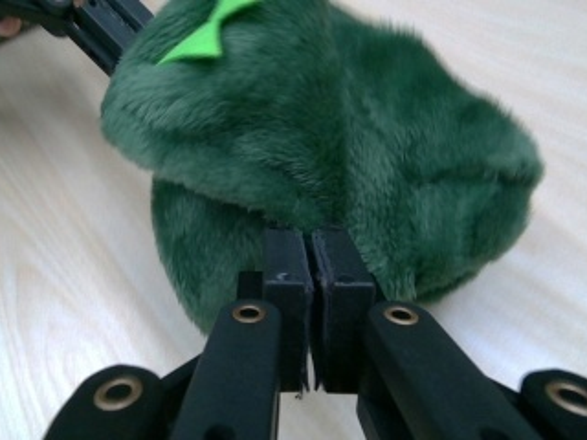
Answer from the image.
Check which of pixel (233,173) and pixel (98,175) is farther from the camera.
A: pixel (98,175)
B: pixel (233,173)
A
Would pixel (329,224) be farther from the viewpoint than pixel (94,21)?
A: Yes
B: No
B
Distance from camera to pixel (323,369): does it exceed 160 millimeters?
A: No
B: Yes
A
